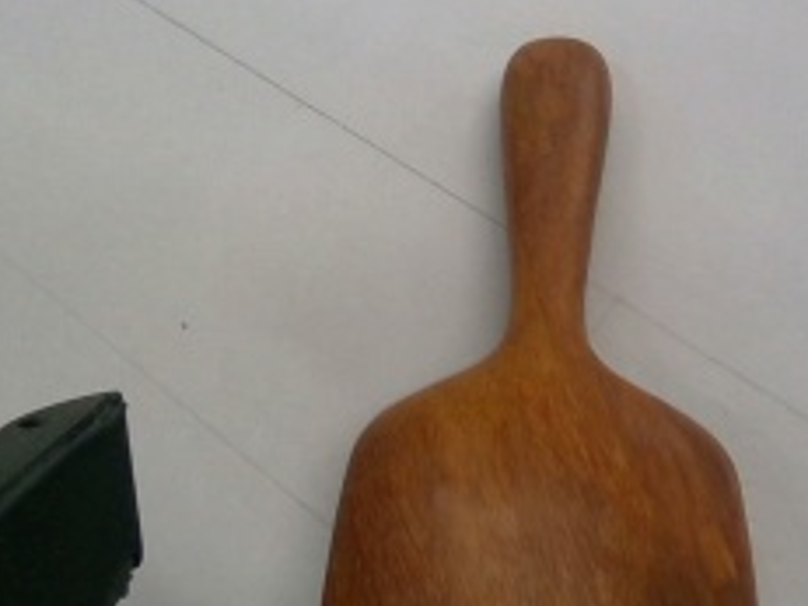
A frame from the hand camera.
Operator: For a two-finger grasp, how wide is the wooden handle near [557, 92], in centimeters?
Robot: 2.2 centimeters.
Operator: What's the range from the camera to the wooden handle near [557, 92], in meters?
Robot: 0.200 meters.
